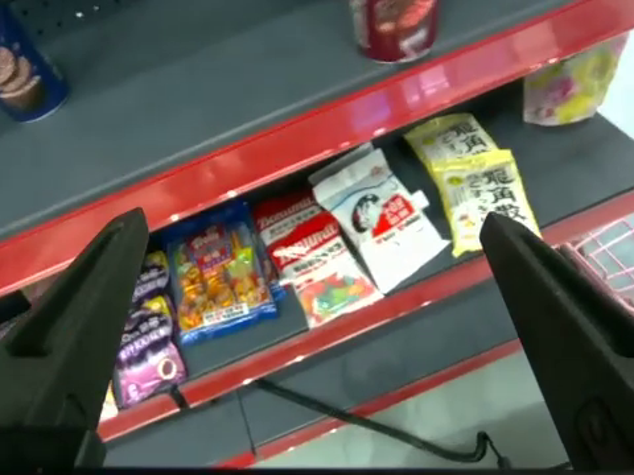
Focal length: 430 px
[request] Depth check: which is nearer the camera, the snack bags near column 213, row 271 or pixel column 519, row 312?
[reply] The nearer one is pixel column 519, row 312.
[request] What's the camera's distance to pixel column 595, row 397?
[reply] Somewhere near 8.5 cm.
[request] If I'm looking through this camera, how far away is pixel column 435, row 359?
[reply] I'd estimate 102.2 cm.
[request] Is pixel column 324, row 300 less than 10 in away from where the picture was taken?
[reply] no
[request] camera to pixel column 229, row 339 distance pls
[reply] I'd estimate 68.7 cm.
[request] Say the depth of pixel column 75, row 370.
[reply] I'd estimate 7.8 cm.
